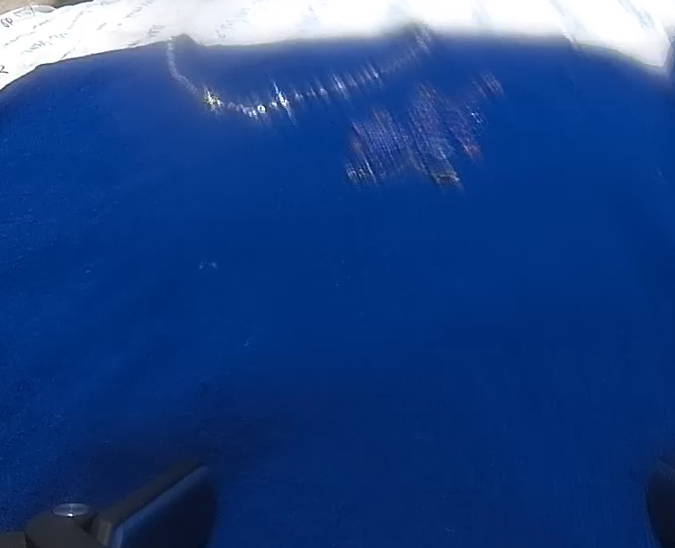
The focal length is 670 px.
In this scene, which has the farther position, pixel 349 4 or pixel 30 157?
pixel 349 4

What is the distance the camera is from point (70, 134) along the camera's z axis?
33.9cm

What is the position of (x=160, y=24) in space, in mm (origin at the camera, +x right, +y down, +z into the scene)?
(-160, -218, 545)

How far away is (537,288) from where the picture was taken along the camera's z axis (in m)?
0.20

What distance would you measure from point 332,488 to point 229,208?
13.7cm

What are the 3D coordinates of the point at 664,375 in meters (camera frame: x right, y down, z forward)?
(0.088, 0.027, 0.164)

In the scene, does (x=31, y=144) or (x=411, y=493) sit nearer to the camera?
(x=411, y=493)

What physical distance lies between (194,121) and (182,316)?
16.1cm

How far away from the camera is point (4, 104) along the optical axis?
0.38 m

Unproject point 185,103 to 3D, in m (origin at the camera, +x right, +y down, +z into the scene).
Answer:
(-0.086, -0.094, 0.358)

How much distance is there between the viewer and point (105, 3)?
0.67 m

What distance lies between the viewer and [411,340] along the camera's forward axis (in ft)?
0.61

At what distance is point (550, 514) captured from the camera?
13.5 cm

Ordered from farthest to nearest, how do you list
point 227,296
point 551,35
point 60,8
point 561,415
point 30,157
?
point 60,8, point 551,35, point 30,157, point 227,296, point 561,415

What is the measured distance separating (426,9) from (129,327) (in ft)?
1.32

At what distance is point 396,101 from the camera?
33.2cm

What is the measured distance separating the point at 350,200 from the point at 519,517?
14.5 centimetres

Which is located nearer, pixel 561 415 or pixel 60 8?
pixel 561 415

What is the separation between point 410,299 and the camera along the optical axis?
0.656ft

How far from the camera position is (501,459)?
149 mm

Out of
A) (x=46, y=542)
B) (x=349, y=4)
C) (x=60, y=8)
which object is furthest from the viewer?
(x=60, y=8)

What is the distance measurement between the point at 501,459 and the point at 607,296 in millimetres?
73

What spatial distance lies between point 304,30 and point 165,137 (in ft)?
0.67
